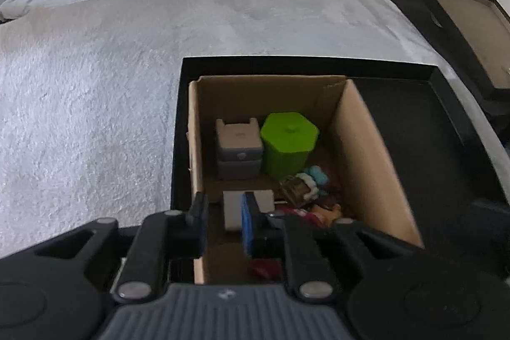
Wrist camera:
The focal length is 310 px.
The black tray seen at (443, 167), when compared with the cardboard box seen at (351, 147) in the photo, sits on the right.
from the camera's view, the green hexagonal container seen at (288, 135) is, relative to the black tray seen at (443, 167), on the left.
